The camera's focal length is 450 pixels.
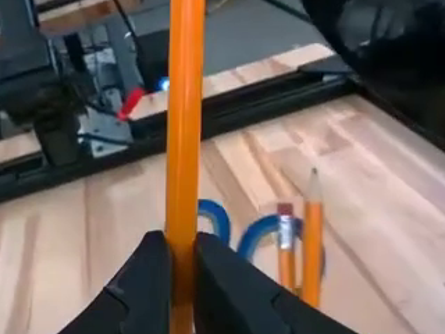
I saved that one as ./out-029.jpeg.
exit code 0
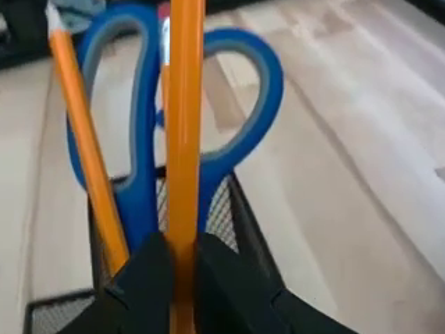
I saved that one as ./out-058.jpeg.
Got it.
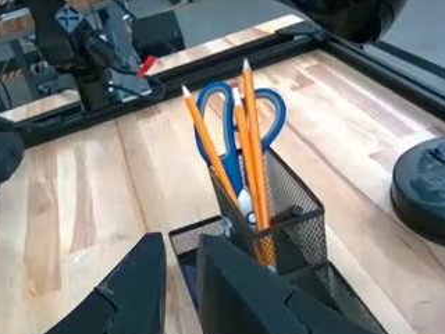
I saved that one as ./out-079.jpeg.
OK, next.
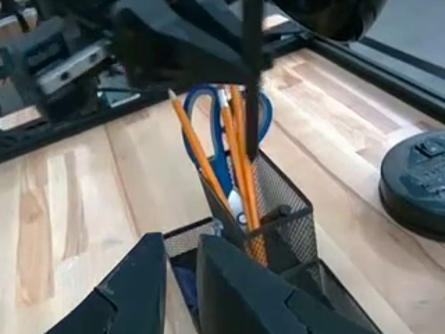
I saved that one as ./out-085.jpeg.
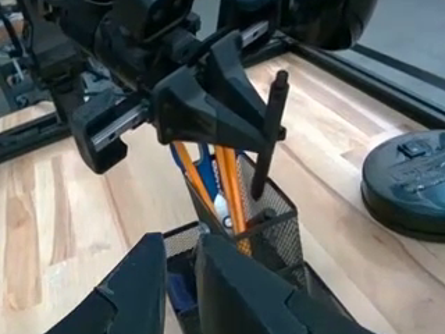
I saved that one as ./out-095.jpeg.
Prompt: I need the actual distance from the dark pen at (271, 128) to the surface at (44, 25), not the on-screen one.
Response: about 43.8 centimeters

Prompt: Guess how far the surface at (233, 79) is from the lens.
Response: about 30.6 centimeters

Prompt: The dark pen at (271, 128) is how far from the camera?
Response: about 29.6 centimeters

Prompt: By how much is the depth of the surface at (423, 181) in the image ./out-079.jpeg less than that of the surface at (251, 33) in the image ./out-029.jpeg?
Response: 273.9 centimeters

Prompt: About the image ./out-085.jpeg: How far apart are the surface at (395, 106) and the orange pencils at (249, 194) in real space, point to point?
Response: about 30.3 centimeters

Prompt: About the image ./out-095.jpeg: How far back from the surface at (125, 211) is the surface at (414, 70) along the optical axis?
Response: about 181.1 centimeters

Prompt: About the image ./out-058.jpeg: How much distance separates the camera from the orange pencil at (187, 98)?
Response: about 9.5 centimeters

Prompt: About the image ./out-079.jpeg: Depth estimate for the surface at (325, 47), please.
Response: about 75.2 centimeters

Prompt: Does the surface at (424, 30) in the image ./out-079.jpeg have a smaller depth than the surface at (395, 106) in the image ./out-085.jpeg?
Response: no

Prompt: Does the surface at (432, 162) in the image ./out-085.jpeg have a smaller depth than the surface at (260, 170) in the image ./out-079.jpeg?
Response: no

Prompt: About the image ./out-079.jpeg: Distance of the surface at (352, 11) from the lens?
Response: about 37.2 centimeters

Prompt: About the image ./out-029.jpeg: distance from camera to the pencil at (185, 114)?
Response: about 9.7 centimeters

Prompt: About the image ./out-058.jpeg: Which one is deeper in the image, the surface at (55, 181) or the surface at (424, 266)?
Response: the surface at (55, 181)

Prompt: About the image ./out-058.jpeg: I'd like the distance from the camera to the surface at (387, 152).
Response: about 30.8 centimeters

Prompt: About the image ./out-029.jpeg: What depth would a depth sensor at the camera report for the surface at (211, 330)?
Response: about 8.4 centimeters

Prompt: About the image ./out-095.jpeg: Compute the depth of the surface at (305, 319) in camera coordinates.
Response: about 6.9 centimeters

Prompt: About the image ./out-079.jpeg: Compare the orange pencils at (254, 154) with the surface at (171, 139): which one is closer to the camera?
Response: the orange pencils at (254, 154)

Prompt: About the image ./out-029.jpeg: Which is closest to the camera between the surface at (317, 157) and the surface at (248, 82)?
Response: the surface at (317, 157)

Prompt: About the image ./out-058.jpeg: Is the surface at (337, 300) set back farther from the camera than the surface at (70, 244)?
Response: no

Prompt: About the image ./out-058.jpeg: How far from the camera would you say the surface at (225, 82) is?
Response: about 39.3 centimeters

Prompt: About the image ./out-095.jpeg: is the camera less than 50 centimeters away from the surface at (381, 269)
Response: yes

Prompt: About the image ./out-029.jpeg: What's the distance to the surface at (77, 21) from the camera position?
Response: about 139.3 centimeters

